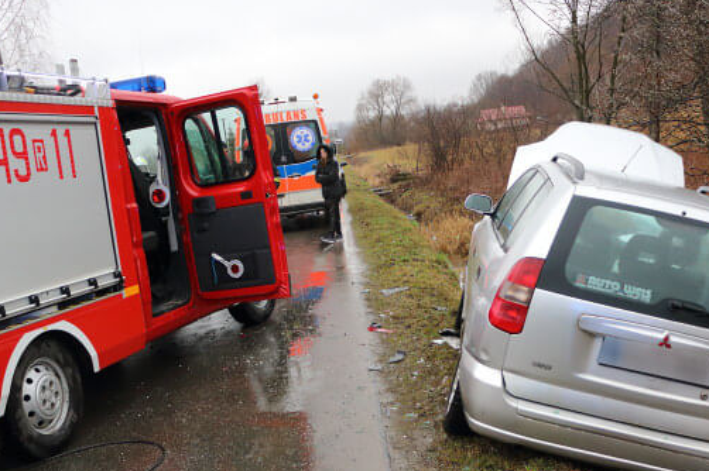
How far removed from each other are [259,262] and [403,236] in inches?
273

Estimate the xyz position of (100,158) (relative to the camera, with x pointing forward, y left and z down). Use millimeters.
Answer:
(5348, 1944, -584)

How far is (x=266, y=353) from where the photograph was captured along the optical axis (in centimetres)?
687

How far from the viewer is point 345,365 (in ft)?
20.6

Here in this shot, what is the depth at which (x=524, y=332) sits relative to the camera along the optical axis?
3.58 m

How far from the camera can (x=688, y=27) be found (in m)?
7.24

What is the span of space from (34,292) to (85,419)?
1.39m

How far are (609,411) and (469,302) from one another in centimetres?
167

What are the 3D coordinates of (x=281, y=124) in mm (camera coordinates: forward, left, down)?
(15736, 1644, -2502)

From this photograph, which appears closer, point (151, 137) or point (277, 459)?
point (277, 459)

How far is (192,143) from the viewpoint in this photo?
6877 millimetres

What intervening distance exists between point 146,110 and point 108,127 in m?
1.21

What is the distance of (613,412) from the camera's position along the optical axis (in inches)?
137

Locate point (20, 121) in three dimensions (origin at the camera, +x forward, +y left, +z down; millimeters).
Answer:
(4622, 2198, -742)

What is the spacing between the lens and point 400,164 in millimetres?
30183

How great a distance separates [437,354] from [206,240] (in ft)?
8.25

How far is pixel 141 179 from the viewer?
7.10 m

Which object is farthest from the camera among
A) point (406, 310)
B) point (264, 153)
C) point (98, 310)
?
point (406, 310)

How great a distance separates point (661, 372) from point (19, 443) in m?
3.95

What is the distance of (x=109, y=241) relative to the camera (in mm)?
5360

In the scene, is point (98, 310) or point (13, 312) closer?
point (13, 312)

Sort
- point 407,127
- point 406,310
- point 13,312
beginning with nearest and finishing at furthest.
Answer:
point 13,312, point 406,310, point 407,127

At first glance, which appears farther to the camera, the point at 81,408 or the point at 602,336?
the point at 81,408
